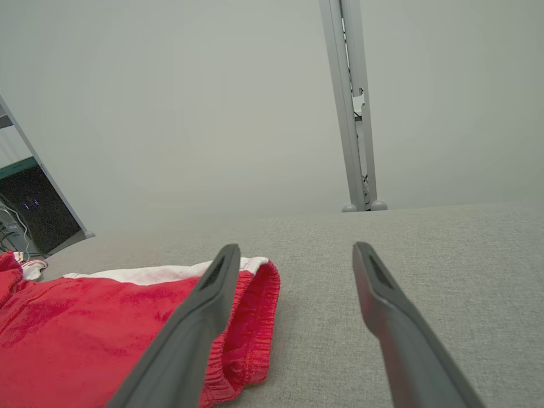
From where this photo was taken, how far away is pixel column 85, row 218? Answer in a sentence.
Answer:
The camera sees pixel column 85, row 218 at a depth of 1.032 m.
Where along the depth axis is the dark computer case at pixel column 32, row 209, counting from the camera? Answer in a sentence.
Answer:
Relative to the camera, the dark computer case at pixel column 32, row 209 sits at a depth of 1.272 m.
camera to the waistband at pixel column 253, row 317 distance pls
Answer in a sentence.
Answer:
In this image, the depth of the waistband at pixel column 253, row 317 is roughly 0.212 m.
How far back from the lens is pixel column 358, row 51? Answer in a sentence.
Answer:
The z-distance from the camera to pixel column 358, row 51 is 0.541 m.
